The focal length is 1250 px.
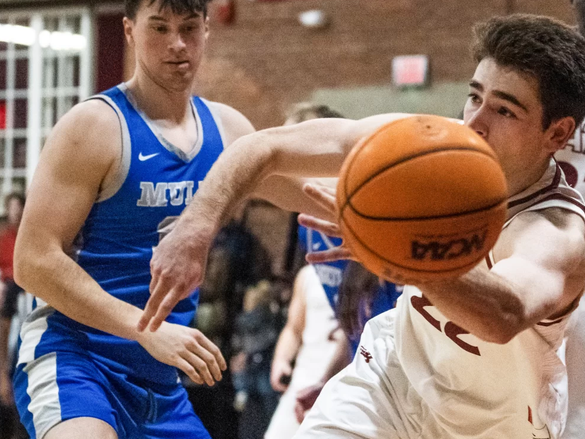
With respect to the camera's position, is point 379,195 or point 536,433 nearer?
point 379,195

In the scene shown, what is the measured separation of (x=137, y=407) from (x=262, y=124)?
29.5 feet

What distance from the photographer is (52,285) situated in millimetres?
3506

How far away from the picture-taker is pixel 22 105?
1405 cm

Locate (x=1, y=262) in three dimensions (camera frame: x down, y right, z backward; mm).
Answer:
(394, -2651, -11651)

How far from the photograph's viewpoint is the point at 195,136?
3885 millimetres

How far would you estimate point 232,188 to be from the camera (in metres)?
2.82

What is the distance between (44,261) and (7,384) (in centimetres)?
690

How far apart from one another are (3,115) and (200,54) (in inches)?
421

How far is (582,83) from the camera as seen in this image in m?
2.90

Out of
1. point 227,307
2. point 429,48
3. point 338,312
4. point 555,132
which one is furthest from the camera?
point 429,48

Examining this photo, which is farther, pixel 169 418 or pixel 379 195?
pixel 169 418

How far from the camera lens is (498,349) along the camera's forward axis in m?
3.03

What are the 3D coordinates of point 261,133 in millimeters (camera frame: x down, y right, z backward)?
(-205, -73, -2984)

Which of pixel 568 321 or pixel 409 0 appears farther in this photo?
pixel 409 0

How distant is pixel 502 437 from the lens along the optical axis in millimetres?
3065

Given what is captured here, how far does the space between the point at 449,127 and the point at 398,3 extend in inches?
386

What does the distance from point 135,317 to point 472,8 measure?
28.8 feet

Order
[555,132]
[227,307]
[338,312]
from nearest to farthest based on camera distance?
[555,132], [338,312], [227,307]

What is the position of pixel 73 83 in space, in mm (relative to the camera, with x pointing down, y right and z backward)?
(-1474, -2368, -13772)

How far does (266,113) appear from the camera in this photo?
1259cm

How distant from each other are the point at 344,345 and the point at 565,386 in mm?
2712

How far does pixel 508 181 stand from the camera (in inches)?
116
